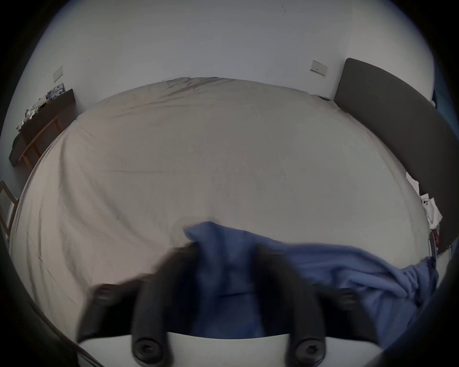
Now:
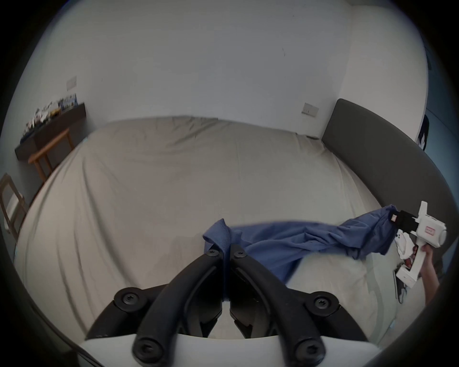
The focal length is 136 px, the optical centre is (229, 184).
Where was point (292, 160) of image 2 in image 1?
[311, 108]
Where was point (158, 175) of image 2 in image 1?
[146, 117]
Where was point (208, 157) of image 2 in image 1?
[212, 98]
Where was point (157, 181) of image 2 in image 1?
[143, 122]
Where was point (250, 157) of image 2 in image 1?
[264, 99]
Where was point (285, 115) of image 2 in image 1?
[293, 72]
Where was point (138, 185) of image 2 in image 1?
[118, 131]
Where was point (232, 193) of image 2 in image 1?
[251, 123]
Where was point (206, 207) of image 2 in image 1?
[215, 136]
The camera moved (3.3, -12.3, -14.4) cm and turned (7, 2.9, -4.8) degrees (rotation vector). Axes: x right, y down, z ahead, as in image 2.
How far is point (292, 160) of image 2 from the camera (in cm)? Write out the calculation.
Same point in image 1: (311, 108)
Lens distortion: too large to triangulate
Estimated depth ~ 68.7 cm
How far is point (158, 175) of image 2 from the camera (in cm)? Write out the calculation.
Same point in image 1: (146, 117)
Lens distortion: too large to triangulate
Estimated depth ~ 43.2 cm
